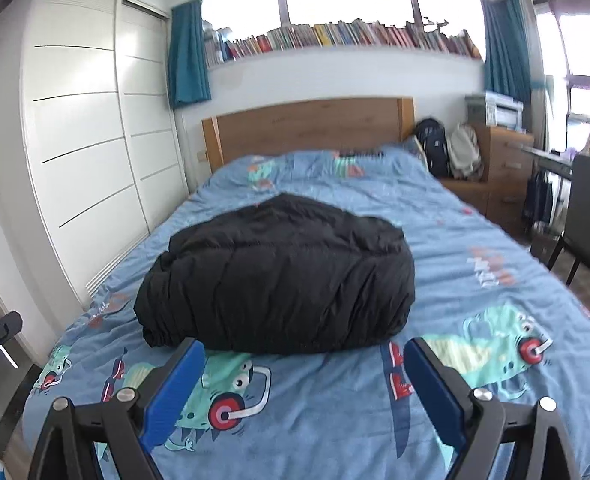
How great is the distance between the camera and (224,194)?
57.45 inches

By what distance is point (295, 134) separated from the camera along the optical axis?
175.9 cm

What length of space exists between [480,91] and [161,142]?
2412 mm

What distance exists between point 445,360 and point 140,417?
0.418 meters

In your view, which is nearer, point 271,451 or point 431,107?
point 271,451

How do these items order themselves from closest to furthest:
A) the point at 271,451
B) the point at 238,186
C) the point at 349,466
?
the point at 349,466
the point at 271,451
the point at 238,186

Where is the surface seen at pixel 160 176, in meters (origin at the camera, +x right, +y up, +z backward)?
(-0.933, 0.457, -1.628)

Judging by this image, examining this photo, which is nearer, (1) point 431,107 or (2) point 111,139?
(2) point 111,139

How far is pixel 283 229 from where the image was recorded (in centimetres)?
48.0

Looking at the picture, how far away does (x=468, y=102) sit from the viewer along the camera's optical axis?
57.81 inches

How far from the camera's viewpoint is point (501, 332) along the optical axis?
35.3 cm

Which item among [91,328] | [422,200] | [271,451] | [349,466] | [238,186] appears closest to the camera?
[349,466]

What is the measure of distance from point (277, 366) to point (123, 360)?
349 mm

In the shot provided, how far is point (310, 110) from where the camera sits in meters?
1.679

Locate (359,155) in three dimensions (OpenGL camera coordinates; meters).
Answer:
(0.390, 0.529, -1.534)

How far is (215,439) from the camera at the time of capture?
0.929ft

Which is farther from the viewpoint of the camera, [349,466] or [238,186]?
[238,186]

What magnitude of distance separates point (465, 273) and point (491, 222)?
1.425 metres

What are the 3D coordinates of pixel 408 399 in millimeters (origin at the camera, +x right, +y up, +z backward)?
(161, -223, -299)

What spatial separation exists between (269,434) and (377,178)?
52.76 inches

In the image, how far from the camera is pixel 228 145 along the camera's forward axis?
1840mm

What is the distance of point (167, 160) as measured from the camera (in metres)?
1.720

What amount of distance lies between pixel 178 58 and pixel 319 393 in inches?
84.35
